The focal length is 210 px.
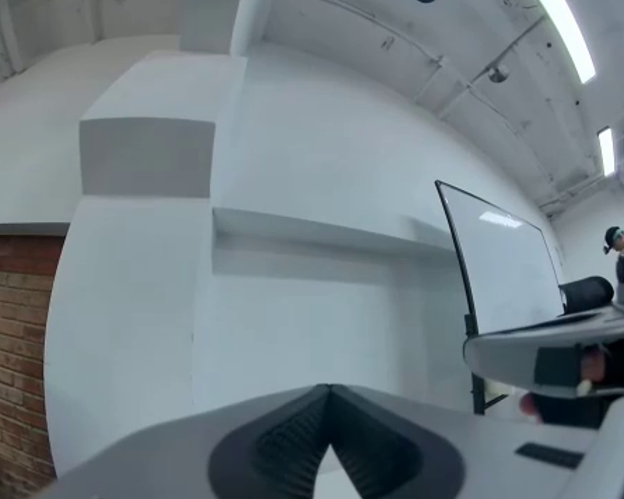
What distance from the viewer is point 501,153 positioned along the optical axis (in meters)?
2.054

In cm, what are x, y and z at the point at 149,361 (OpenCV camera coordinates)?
(-35.9, 22.5, 35.8)

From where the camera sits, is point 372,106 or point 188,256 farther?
point 372,106

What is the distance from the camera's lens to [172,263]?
46.6 centimetres

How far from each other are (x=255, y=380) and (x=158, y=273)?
41.1 centimetres

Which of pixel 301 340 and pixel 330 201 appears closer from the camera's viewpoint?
pixel 301 340

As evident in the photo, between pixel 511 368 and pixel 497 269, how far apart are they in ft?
3.107

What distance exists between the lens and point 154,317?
40.2 cm

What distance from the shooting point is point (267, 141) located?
78.3 centimetres

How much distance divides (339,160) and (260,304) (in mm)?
658

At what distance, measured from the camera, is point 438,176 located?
47.03 inches

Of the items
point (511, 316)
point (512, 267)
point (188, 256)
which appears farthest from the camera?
point (512, 267)

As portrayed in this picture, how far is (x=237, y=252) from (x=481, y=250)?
96.1cm

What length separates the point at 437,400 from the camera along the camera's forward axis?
709 mm

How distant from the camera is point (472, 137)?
1963mm

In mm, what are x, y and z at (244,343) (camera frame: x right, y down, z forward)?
(-217, 286, 604)

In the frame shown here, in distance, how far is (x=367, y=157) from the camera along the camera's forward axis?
96.6 centimetres

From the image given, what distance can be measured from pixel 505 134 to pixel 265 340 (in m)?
3.172

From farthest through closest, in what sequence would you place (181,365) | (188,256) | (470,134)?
(470,134)
(188,256)
(181,365)

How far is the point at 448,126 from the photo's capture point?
184.9 cm

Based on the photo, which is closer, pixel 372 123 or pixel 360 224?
pixel 360 224

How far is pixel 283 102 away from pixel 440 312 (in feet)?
4.234

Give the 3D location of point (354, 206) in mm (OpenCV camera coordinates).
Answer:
(158, -165, 783)
